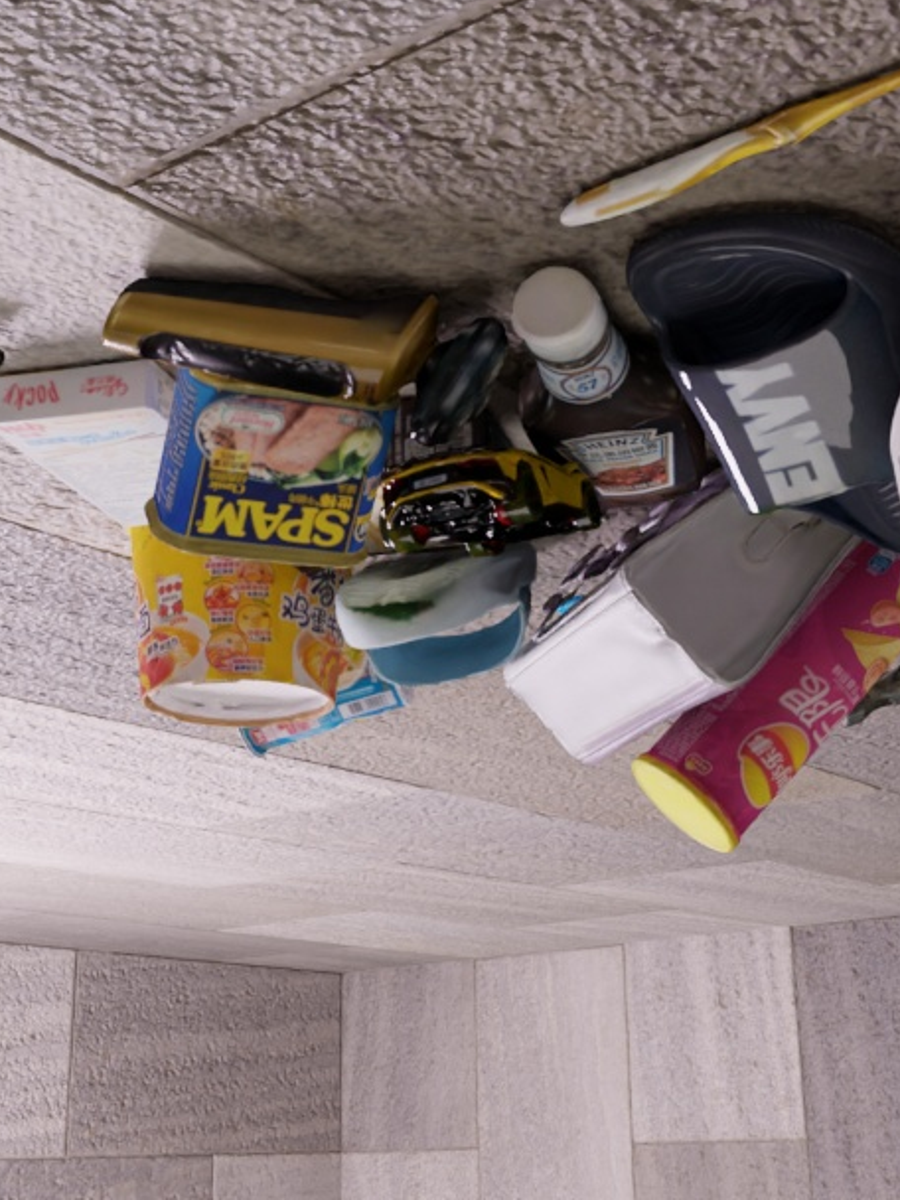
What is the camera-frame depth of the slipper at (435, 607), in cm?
101.4
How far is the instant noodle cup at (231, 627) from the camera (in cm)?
102.7
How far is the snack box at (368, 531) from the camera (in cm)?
92.3
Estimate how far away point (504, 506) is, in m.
0.808
